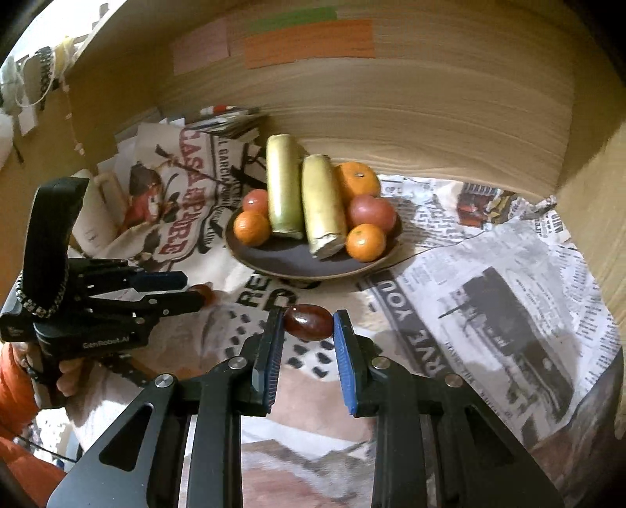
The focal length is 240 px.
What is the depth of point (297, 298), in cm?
20.8
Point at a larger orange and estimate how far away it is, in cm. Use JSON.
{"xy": [357, 179], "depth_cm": 25.0}
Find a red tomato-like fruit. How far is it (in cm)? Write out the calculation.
Pixel: (366, 208)
Edge pixels: (348, 208), (397, 218)
Size in the image = √((397 - 348)² + (218 - 208)²) = 50 px
Actual size ≈ 4.8 cm
Distance = focal length · actual size / size in the image = 240 · 4.8 / 50 = 23.0 cm
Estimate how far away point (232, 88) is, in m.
0.33
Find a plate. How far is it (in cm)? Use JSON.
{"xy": [283, 258], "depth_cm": 23.0}
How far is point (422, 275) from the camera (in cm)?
21.0
